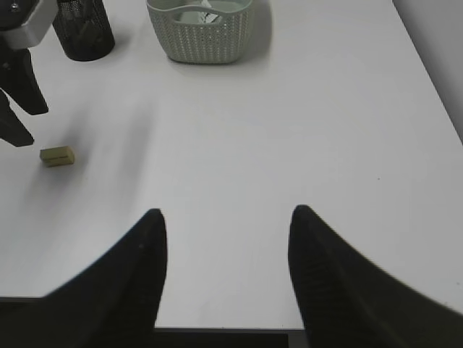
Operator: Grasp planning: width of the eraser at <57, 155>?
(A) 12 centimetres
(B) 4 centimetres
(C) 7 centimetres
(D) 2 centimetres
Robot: D
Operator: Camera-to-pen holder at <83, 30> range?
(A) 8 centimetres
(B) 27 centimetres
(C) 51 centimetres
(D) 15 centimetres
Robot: C
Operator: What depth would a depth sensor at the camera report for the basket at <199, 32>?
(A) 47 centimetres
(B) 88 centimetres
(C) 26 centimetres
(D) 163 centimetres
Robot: A
